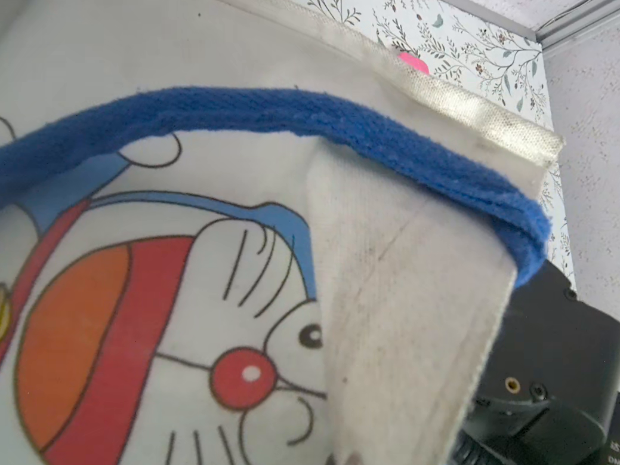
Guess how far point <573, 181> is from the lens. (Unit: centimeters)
68.8 centimeters
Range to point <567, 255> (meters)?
0.615 meters
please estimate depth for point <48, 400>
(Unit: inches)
4.8 inches
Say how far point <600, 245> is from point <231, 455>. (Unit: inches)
30.1 inches
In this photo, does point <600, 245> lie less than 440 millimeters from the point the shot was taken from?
no
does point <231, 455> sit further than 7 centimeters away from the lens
yes
